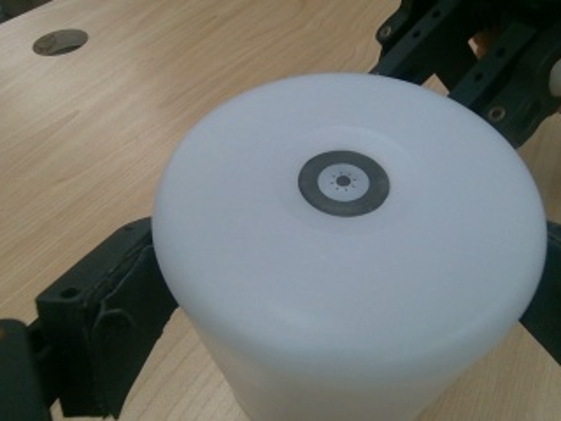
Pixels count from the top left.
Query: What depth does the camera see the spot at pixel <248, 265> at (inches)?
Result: About 2.3 inches.
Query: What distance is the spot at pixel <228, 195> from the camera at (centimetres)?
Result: About 6.8 centimetres.
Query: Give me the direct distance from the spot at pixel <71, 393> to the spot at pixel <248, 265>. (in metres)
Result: About 0.040 metres.
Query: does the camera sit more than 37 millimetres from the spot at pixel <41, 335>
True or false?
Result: True.
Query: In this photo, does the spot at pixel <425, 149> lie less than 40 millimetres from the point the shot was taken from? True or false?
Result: False.
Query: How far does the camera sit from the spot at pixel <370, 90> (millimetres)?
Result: About 84 millimetres.
